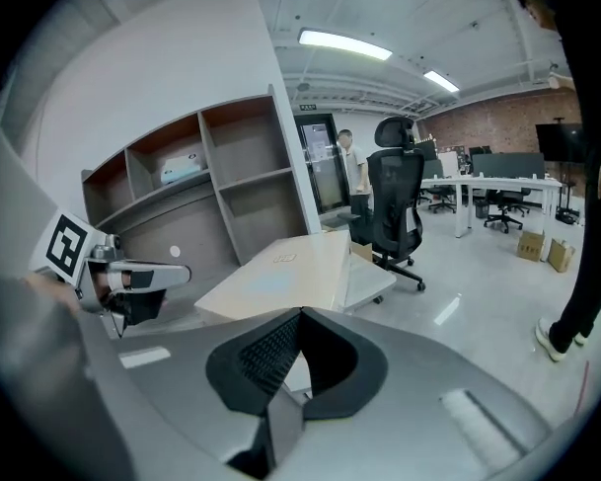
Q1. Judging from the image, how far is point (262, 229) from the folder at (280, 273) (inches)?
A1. 14.6

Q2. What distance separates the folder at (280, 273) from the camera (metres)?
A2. 0.279

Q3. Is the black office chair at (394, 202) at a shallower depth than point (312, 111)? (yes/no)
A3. Yes

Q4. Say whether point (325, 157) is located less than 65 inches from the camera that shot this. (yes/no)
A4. No

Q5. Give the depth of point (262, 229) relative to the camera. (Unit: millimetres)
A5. 615

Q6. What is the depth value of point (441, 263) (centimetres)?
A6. 113.7

